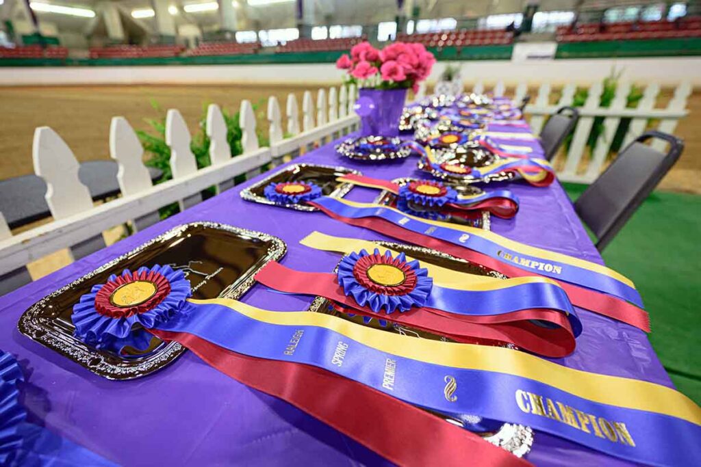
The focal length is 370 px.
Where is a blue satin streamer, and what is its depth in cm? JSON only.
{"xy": [488, 250], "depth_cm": 48.5}
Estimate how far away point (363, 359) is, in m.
0.32
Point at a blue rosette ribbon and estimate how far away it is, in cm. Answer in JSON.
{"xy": [129, 307], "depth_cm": 34.3}
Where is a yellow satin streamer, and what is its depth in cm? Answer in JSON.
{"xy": [510, 243], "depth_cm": 50.6}
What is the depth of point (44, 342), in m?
0.33
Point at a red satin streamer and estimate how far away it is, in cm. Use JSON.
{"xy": [511, 271], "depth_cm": 44.8}
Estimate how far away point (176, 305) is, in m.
0.35
